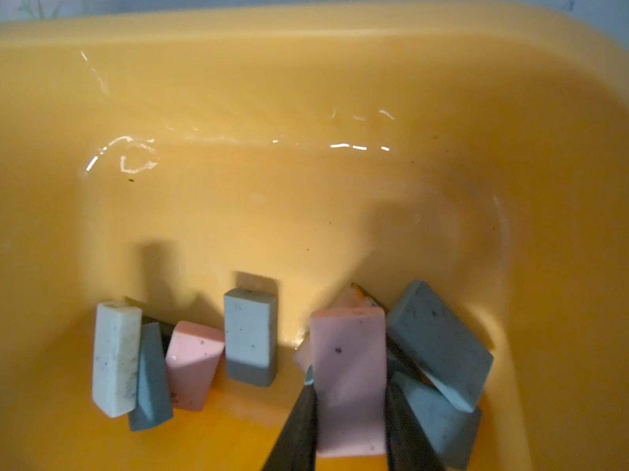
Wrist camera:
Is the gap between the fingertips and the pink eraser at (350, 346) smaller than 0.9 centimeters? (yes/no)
No
